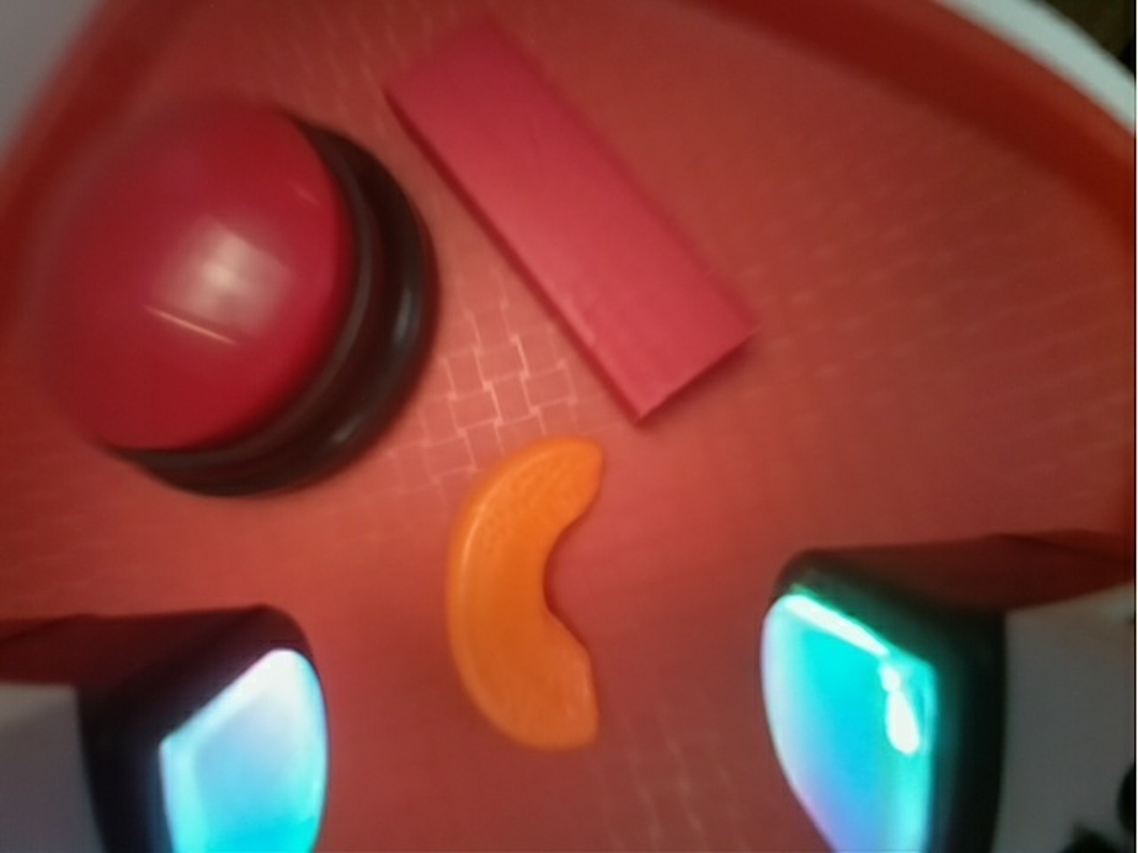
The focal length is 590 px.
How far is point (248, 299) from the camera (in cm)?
10.3
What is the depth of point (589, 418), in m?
0.126
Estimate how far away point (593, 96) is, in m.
0.132
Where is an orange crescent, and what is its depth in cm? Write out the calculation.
Pixel: (518, 594)
Opposite edges: (520, 741), (526, 446)
Span in pixels = √((526 − 520)² + (741 − 446)²) = 295 px
True span ≈ 5.8 cm
Depth = focal length × true span / span in pixels = 590 × 5.8 / 295 = 11.6 cm
